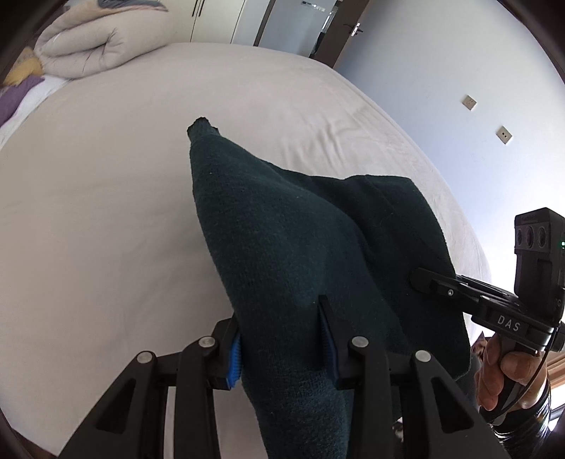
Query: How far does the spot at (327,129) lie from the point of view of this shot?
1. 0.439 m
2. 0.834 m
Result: 1
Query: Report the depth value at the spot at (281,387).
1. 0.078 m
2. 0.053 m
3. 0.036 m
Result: 1
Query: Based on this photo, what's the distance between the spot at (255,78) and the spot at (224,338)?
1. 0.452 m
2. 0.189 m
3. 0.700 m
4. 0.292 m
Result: 3
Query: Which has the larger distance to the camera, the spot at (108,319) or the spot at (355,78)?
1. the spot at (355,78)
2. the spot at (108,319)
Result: 1
